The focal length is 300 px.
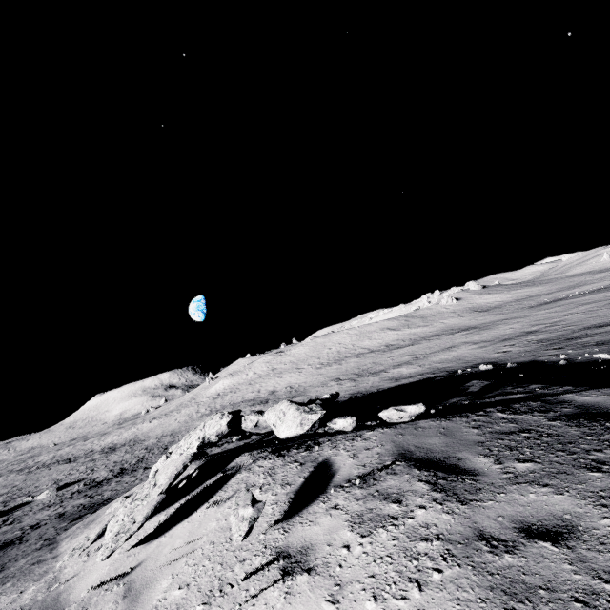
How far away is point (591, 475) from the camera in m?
2.94

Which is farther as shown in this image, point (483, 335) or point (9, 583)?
point (483, 335)

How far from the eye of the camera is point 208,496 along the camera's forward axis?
5.72 meters

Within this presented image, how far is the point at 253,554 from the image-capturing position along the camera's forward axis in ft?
11.5

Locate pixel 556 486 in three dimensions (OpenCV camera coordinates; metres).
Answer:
(2.38, 1.72, 2.89)

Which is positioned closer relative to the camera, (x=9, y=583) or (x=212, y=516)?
(x=212, y=516)

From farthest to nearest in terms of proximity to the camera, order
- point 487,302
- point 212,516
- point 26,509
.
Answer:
point 487,302, point 26,509, point 212,516

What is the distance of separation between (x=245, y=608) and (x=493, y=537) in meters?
2.30

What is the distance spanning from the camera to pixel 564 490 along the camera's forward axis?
9.24 ft

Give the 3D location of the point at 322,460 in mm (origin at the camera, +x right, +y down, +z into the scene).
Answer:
(292, 2579, 5047)

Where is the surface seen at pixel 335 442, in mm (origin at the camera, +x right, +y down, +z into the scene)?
(544, 2498, 5531)

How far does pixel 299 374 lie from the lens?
59.3 m

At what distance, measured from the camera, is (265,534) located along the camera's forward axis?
12.4 feet

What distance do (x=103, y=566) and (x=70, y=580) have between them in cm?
61

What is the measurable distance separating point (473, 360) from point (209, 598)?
30804 mm

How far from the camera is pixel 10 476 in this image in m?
63.9

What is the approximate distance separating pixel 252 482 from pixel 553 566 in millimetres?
4463

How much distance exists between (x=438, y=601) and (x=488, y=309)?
76187 millimetres

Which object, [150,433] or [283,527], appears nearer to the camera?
[283,527]

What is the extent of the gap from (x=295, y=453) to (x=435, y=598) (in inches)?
155

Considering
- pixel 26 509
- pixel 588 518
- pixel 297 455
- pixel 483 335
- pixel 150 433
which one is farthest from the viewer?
pixel 150 433

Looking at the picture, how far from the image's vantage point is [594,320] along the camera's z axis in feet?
97.9

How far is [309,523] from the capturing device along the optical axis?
3600mm
